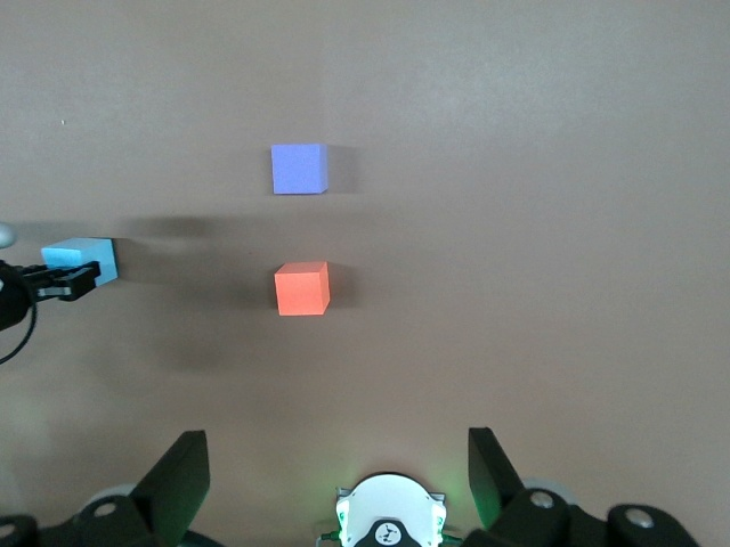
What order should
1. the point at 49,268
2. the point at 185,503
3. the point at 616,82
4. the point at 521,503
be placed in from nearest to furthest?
the point at 521,503
the point at 185,503
the point at 616,82
the point at 49,268

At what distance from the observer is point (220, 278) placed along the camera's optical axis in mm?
668

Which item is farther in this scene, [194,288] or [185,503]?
[194,288]

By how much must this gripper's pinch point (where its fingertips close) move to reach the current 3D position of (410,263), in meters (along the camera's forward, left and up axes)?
(0.472, -0.071, 0.076)

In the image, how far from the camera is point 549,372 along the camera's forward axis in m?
0.667

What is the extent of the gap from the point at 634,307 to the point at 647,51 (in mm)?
334

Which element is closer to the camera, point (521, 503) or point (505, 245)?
point (521, 503)

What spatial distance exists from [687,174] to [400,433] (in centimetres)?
55.4

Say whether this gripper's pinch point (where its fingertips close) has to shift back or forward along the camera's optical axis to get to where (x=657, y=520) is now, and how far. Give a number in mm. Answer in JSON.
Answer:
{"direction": "back", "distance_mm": 71}

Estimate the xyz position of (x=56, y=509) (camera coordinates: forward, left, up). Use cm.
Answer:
(83.8, 59.6, -45.0)

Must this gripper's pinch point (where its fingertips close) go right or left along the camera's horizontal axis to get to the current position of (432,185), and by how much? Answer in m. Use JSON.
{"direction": "right", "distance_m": 0.099}

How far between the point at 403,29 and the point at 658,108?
0.336m

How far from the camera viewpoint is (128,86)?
1.951 ft

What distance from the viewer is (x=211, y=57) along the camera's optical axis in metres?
0.575

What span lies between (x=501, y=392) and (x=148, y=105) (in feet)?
2.170

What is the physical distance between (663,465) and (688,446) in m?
0.049

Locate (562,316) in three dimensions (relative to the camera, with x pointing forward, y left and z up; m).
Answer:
(0.640, -0.284, -0.060)

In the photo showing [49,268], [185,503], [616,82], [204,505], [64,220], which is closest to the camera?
[185,503]

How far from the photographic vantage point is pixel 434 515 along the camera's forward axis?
0.728m

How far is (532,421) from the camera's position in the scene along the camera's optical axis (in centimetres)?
69.4

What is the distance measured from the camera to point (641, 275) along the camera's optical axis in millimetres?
612

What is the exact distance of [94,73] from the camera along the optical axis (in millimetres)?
593

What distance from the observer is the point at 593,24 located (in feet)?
1.733

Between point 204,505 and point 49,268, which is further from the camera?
point 204,505

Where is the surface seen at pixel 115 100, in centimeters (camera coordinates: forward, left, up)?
(60.2, 34.7, 24.0)

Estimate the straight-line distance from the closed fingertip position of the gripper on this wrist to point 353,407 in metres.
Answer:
0.572

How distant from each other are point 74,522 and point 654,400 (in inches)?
30.30
